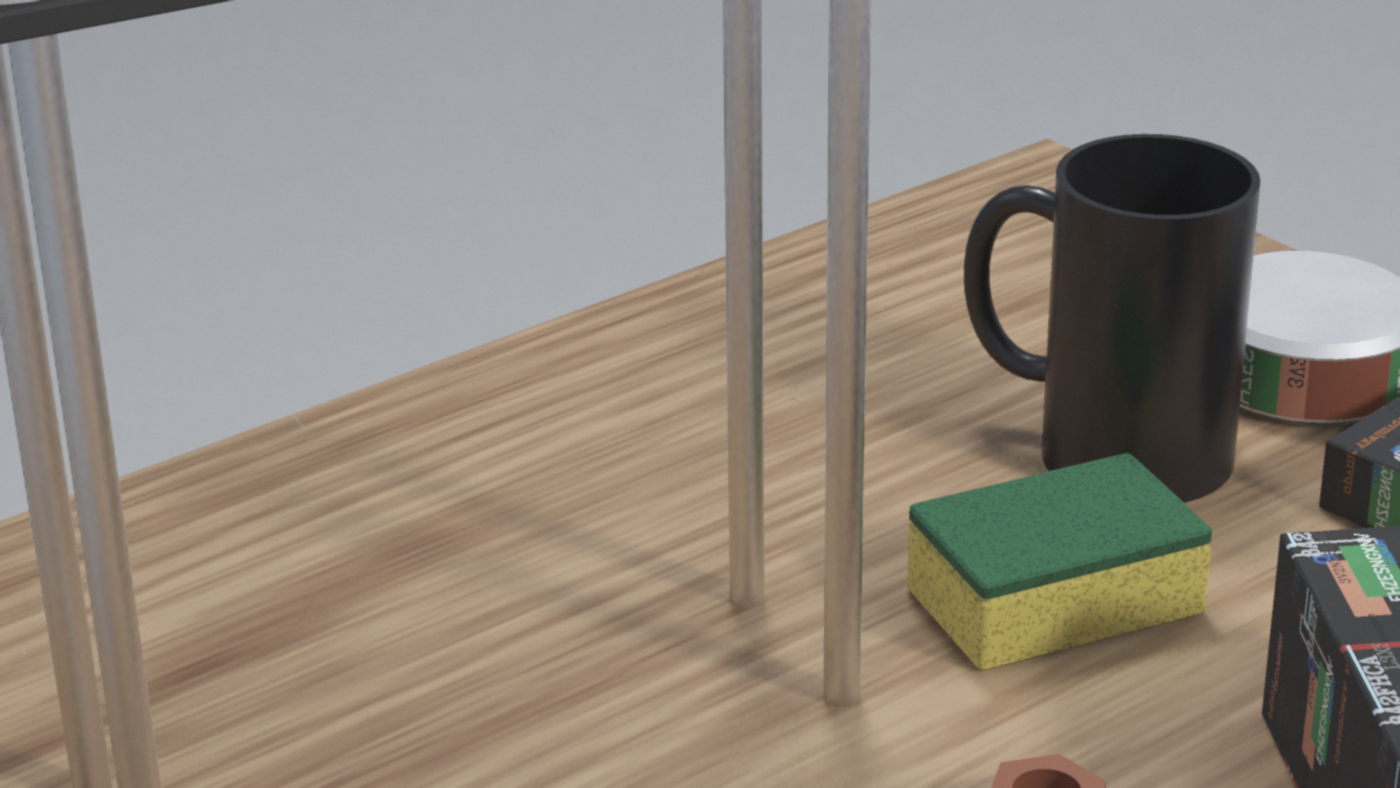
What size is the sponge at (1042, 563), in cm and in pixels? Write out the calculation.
Real size ≈ 10.0 cm
Endpoints: (914, 594), (1208, 525)
Size in pixels = √((1208 - 914)² + (594 - 525)²) = 302 px
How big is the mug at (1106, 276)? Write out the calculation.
Real size ≈ 11.7 cm
Endpoints: (1090, 461), (1120, 135)
Size in pixels = √((1120 - 1090)² + (461 - 135)²) = 327 px
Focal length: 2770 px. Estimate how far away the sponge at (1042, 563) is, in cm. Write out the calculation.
Depth = focal length · real size / size in pixels = 2770 · 10.0 / 302 = 91.7 cm
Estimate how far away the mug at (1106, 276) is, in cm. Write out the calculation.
Depth = focal length · real size / size in pixels = 2770 · 11.7 / 327 = 99.1 cm
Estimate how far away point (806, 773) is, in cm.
85.6
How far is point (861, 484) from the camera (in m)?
0.848
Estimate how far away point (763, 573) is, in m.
0.934
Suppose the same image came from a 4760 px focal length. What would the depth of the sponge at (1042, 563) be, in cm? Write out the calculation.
Depth = focal length · real size / size in pixels = 4760 · 10.0 / 302 = 157.6 cm
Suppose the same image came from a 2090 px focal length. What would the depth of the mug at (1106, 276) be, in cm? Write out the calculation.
Depth = focal length · real size / size in pixels = 2090 · 11.7 / 327 = 74.8 cm
